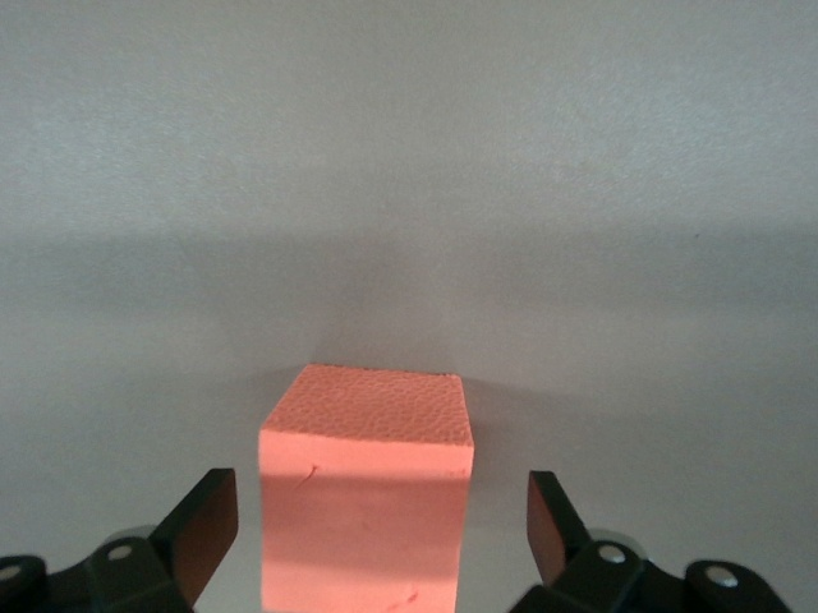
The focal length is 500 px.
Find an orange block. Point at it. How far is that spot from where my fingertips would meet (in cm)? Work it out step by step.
Where the fingertips would meet: pixel (381, 499), depth ≈ 16.4 cm
Orange block: pixel (367, 450), depth ≈ 13.5 cm
Ahead = object depth - fingertip depth = 13.5 - 16.4 = -2.9 cm
Right of the fingertips ≈ -0.2 cm
Down from the fingertips ≈ -2.5 cm
Total distance = √(ahead² + right² + down²) = √((-2.9)² + (-0.2)² + (-2.5)²) = 3.8 cm
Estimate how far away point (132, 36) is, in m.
0.168
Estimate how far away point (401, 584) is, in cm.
14.2
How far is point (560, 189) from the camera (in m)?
0.174
